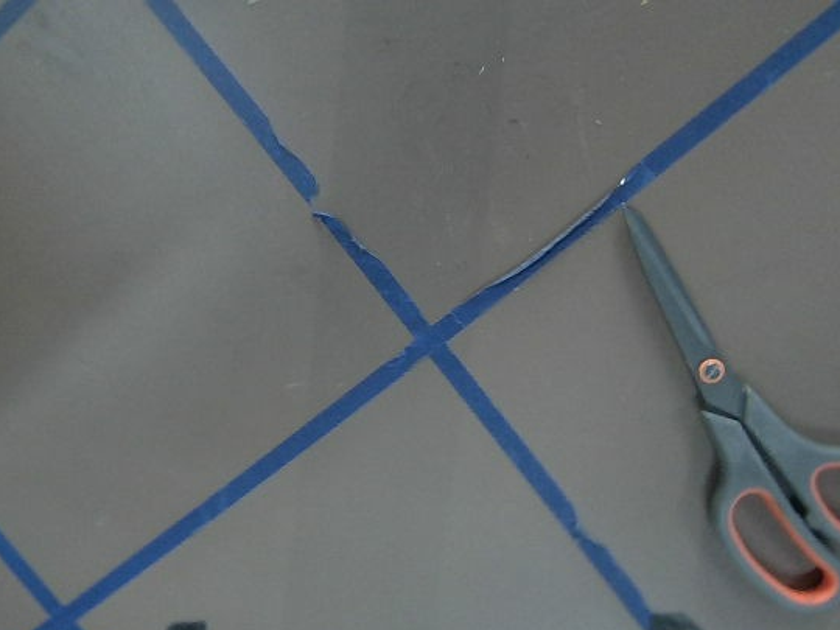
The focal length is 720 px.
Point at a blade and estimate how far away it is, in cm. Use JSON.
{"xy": [697, 346], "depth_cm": 31.8}
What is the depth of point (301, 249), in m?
0.33
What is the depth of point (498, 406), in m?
0.34
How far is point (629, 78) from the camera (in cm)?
31.0
